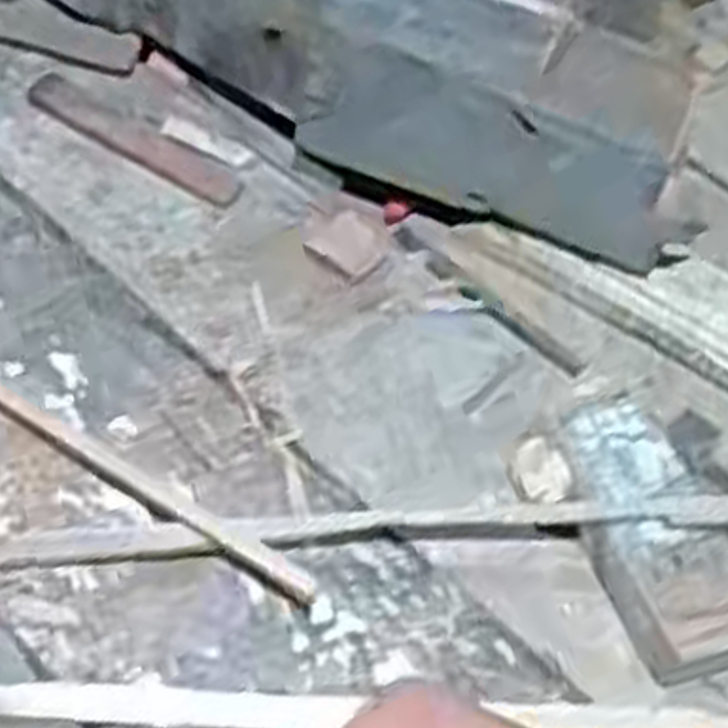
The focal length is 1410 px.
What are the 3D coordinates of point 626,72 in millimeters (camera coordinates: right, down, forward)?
(154, -170, 819)

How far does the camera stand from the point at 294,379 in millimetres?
796

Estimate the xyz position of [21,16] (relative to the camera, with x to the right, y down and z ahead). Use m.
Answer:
(-0.231, -0.234, 0.924)

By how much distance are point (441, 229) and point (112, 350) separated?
0.706 ft

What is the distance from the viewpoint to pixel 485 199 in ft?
2.742

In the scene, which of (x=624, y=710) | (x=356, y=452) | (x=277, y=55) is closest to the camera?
(x=624, y=710)

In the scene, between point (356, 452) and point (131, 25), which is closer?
point (356, 452)

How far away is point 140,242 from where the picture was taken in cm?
84.1

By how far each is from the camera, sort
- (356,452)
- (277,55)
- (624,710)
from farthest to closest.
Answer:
(277,55)
(356,452)
(624,710)

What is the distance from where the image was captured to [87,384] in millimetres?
782

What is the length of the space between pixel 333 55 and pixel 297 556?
0.281 meters

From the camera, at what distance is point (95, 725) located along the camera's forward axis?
0.675 metres

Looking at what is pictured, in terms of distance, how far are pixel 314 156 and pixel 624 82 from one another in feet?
0.622

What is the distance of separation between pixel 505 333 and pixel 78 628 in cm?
29.4

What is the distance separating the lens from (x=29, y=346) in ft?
2.596

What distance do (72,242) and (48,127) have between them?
0.094 metres

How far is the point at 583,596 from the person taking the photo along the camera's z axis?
72.6 cm

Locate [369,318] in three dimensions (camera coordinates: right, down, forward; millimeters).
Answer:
(3, -27, 827)

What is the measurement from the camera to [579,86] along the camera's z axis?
78.5cm

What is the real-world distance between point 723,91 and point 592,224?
0.201 m

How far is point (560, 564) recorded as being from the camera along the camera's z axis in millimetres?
733

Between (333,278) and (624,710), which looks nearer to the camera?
(624,710)
